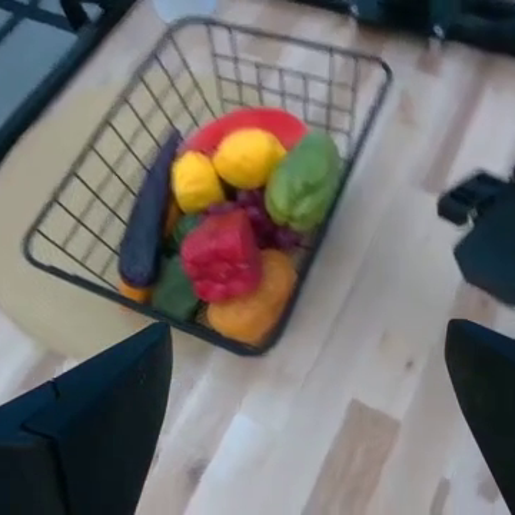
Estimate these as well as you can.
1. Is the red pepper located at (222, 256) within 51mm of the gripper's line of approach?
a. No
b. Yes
a
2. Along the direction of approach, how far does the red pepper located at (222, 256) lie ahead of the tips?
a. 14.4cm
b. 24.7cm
b
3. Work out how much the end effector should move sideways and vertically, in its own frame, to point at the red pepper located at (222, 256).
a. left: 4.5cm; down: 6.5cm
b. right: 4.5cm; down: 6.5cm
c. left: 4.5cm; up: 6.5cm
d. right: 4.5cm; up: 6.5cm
a
